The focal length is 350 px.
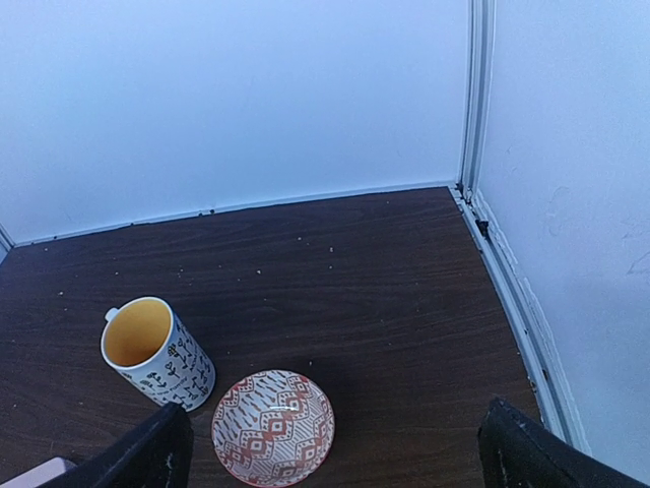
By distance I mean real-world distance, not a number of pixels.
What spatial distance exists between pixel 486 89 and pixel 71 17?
701 mm

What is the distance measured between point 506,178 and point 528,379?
30.1 centimetres

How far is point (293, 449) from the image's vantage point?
0.978 ft

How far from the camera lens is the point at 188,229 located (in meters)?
0.603

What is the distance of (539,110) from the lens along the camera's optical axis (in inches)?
13.79

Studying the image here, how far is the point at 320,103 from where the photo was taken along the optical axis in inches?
20.42

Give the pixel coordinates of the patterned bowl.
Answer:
[271, 427]

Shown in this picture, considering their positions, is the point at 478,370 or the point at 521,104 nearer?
the point at 478,370

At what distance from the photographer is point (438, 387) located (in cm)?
34.1

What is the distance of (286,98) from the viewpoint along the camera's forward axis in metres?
0.511

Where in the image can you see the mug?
[153, 354]

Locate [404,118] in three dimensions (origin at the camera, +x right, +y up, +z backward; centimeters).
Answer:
(12.4, 20.4, -53.6)

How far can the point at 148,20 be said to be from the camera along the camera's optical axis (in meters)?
0.406

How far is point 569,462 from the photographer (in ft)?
0.167

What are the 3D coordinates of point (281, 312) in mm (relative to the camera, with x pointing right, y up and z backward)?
(-63, -92, -442)

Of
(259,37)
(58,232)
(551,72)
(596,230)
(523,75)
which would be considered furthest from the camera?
(58,232)

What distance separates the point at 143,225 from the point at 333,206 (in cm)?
38.9

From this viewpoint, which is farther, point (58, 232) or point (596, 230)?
point (58, 232)

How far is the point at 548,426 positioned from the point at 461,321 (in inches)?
6.69
